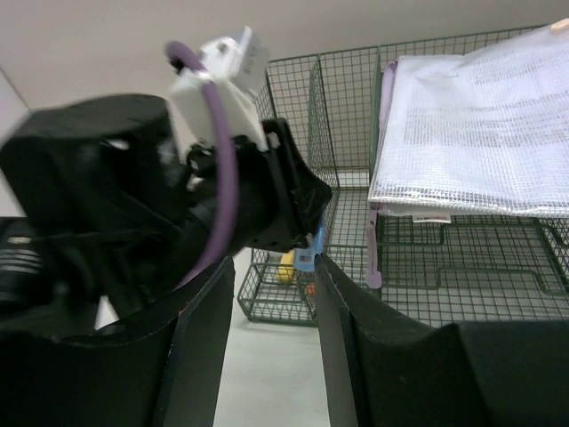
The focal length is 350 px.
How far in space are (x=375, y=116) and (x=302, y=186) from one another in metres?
0.155

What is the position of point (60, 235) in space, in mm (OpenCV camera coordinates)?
(-107, 9, 165)

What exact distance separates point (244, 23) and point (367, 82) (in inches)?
9.49

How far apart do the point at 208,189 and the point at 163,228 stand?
51mm

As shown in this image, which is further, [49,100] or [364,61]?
[49,100]

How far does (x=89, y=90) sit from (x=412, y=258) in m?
0.765

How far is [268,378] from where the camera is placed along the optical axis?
1.337 feet

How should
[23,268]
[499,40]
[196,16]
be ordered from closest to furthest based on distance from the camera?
[23,268] → [499,40] → [196,16]

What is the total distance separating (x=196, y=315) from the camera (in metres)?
0.086

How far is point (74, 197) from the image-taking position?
156 millimetres

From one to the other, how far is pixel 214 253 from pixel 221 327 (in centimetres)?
8.7

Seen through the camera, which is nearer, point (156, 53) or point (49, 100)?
point (156, 53)

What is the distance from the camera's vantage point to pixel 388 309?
8.7 centimetres

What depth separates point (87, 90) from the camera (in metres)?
0.782

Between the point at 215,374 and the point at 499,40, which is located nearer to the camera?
the point at 215,374

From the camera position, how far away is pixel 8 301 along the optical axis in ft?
0.521

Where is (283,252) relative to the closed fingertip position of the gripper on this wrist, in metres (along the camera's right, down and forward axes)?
(0.003, 0.009, 0.122)

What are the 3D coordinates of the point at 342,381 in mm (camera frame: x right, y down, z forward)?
(12, 34, 71)

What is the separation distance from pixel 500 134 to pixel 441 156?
2.59 inches

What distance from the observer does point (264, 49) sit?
224 millimetres

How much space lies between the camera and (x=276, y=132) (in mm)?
235

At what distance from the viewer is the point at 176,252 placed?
18.5 centimetres

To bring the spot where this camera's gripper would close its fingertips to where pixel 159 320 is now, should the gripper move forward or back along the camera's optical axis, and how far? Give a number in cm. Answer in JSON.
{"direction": "back", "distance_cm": 6.9}

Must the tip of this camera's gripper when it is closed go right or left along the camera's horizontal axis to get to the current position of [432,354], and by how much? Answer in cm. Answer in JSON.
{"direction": "right", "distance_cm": 2.0}

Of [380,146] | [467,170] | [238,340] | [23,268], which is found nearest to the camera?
[23,268]

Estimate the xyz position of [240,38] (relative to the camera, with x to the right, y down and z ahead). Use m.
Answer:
(-0.027, -0.107, 0.210)

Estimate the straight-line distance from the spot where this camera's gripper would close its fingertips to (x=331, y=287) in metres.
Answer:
0.050
